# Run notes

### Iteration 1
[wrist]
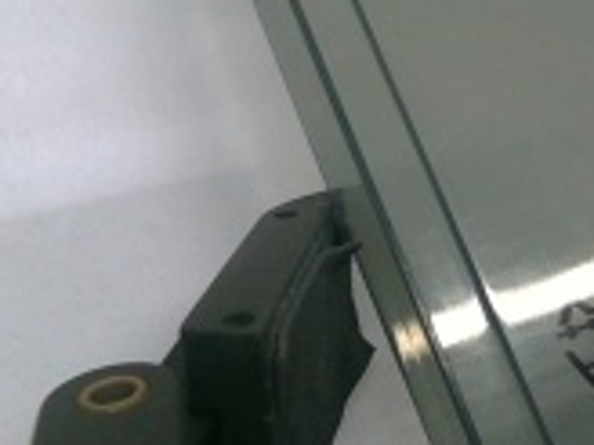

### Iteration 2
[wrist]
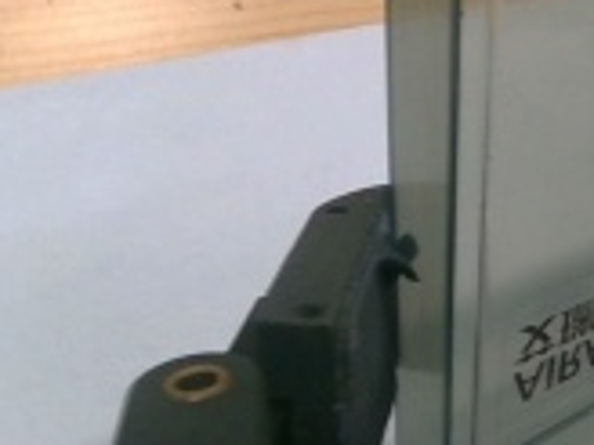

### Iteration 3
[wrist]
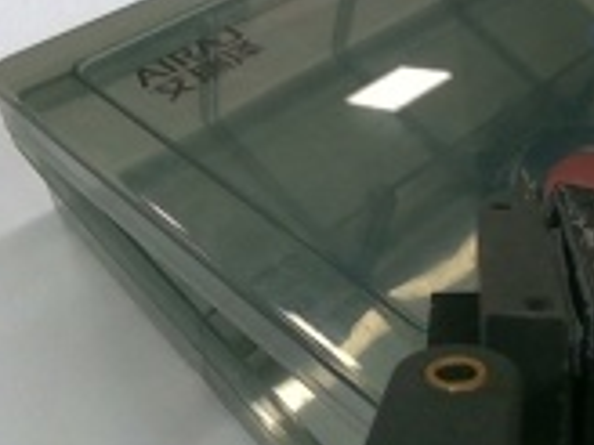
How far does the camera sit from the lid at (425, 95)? 24.6 cm
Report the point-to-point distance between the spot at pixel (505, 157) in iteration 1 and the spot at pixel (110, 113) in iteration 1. 5.8 cm
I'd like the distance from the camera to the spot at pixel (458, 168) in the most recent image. 23.2 cm
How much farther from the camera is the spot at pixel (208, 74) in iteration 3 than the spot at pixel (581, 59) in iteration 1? 9.2 cm
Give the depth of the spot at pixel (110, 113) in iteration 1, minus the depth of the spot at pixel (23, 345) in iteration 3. -7.8 cm
